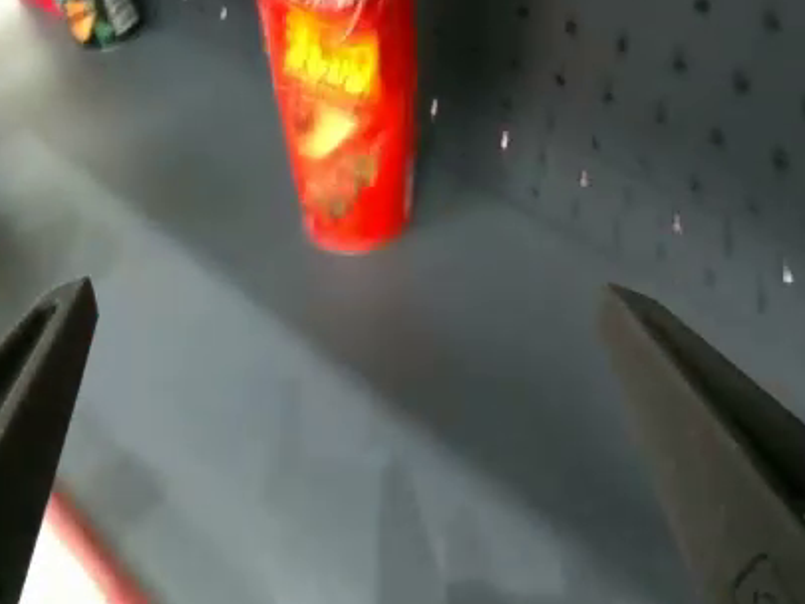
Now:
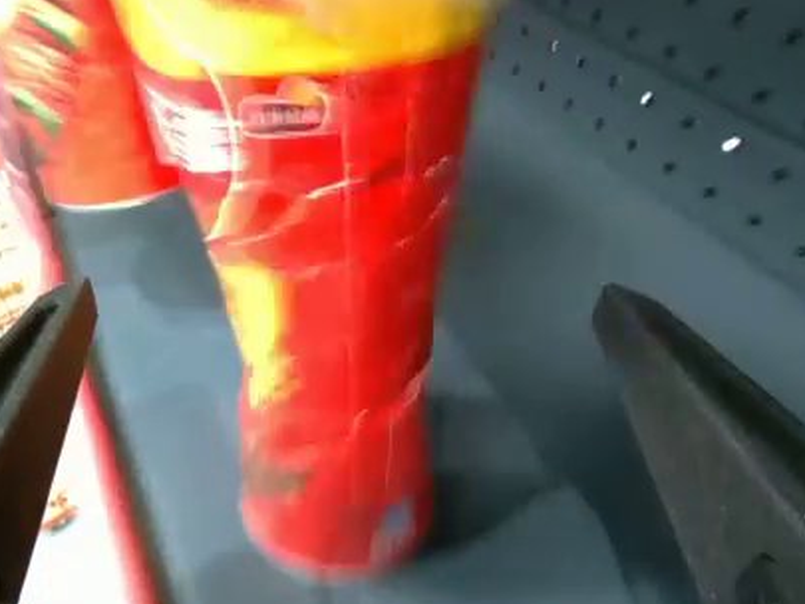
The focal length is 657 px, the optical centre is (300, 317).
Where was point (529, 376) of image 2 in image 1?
[279, 281]
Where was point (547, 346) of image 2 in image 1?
[288, 256]
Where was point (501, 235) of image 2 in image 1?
[244, 182]
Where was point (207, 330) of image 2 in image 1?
hidden
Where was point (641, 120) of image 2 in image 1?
hidden
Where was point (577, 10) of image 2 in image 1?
out of view
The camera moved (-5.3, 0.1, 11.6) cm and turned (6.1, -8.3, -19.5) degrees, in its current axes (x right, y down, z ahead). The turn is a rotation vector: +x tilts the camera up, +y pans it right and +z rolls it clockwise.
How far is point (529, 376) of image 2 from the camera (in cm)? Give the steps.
Match in image 1: (279, 281)
Lens distortion: small
Corrected for the turn = (279, 281) rotated by (-6.1, 8.3, 19.5) degrees = (374, 361)
Disparity in x = 374 - 529 = -155 px
Pixels from centre = 374 - 300 = 74 px
Depth = (focal length * move right - pixels from centre * move ahead) / disparity = (657 * (-5.3) - 74 * 11.6) / (-155) = (-3482.1 - 858.4) / (-155) = -4340.5 / (-155) = 28.0 cm
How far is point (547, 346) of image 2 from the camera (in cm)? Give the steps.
Match in image 1: (288, 256)
Lens distortion: small
Corrected for the turn = (288, 256) rotated by (-6.1, 8.3, 19.5) degrees = (391, 340)
Disparity in x = 391 - 547 = -156 px
Pixels from centre = 391 - 300 = 91 px
Depth = (focal length * move right - pixels from centre * move ahead) / disparity = (657 * (-5.3) - 91 * 11.6) / (-156) = (-3482.1 - 1055.6) / (-156) = -4537.7 / (-156) = 29.1 cm
